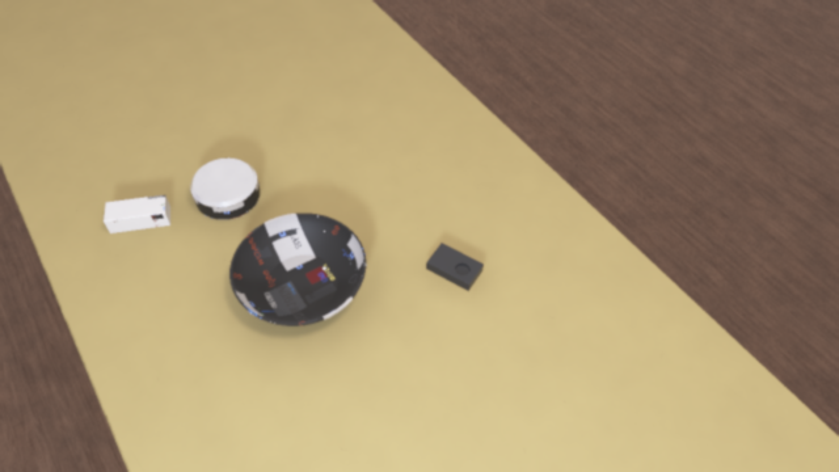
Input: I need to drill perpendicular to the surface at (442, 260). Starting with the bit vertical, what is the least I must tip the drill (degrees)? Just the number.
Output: 1
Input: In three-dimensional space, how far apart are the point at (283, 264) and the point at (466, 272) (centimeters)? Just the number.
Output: 22.5
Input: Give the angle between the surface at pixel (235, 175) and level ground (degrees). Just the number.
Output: 0
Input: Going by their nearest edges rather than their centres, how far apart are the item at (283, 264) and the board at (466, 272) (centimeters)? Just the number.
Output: 7.8
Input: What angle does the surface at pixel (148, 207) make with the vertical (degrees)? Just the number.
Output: 89
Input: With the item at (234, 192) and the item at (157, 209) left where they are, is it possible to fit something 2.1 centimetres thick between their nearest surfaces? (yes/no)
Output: yes
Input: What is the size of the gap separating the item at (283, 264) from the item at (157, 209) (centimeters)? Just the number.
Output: 12.3
